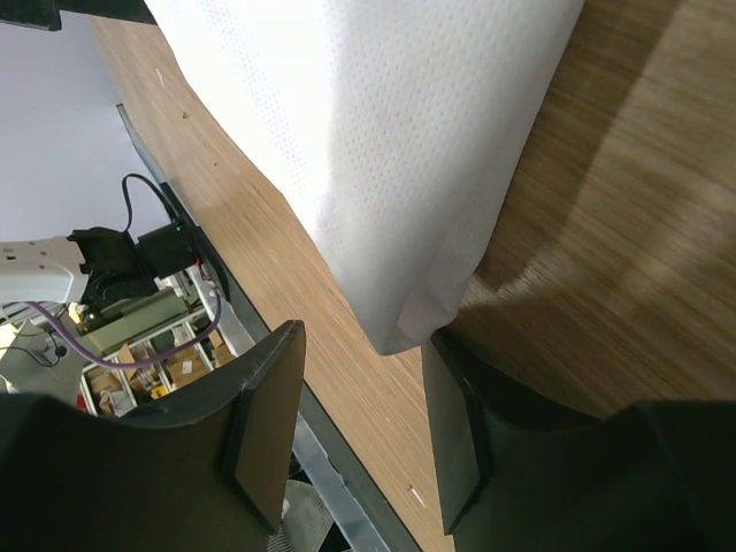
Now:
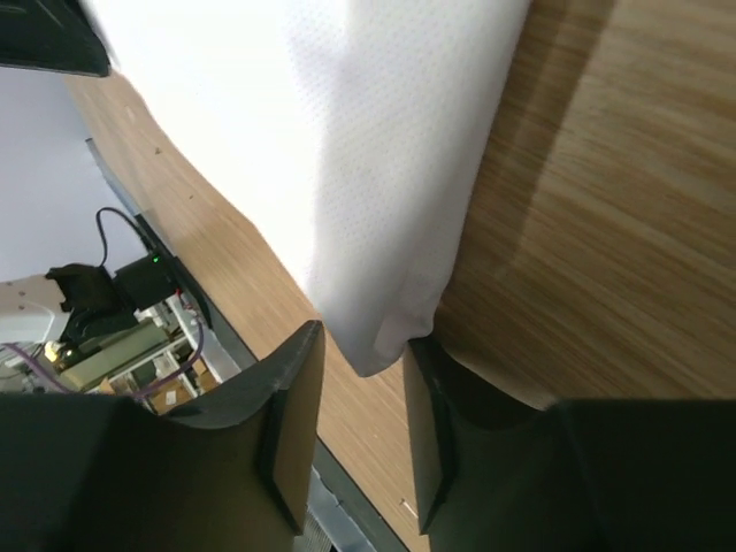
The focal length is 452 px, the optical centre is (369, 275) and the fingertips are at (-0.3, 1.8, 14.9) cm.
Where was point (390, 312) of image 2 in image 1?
[415, 288]
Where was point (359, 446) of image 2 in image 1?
[369, 428]
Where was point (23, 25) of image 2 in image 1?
out of view
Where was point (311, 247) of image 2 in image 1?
[332, 203]
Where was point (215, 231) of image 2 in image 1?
[238, 201]
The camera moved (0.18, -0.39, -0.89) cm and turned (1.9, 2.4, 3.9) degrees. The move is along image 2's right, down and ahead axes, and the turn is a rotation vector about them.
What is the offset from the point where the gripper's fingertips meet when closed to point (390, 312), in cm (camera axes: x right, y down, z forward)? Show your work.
Same point in image 1: (415, 288)
Lens distortion: small
With the camera's turn undone = (415, 288) rotated by (-1.9, -2.4, -3.9) degrees = (397, 300)
Parallax in y = 300 - 312 = -12 px
Pixels from centre = 300 - 275 = 25 px
Depth = (focal length · move down - pixels from centre · move ahead) / parallax = (452 · (-0.39) - 25 · (-0.89)) / (-12) = (-176.28 - (-22.25)) / (-12) = -154.03 / (-12) = 12.8 cm
Right of the camera = (x - centre x) · depth / focal length = (390 - 369) · 12.8 / 452 = 0.6 cm
Down from the camera = (y - centre y) · depth / focal length = (312 - 275) · 12.8 / 452 = 1.0 cm
Offset = (right, down, depth) - fingertips = (0.6, 1.0, 12.8) - (-0.3, 1.8, 14.9) = (0.9, -0.8, -2.1) cm
Between the fingers? no
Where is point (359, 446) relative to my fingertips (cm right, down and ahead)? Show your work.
Same point in image 1: (369, 428)
Lens distortion: small
With the camera's turn undone = (369, 428) rotated by (-1.9, -2.4, -3.9) degrees = (361, 445)
Parallax in x = 361 - 359 = 2 px, too small to triangulate
Depth by eye ≈ 30.0 cm
Right of the camera = (x - centre x) · depth / focal length = (359 - 369) · 30.0 / 452 = -0.7 cm
Down from the camera = (y - centre y) · depth / focal length = (446 - 275) · 30.0 / 452 = 11.3 cm
Offset = (right, down, depth) - fingertips = (-0.7, 11.3, 30.0) - (-0.3, 1.8, 14.9) = (-0.4, 9.5, 15.1) cm
Between the fingers? no
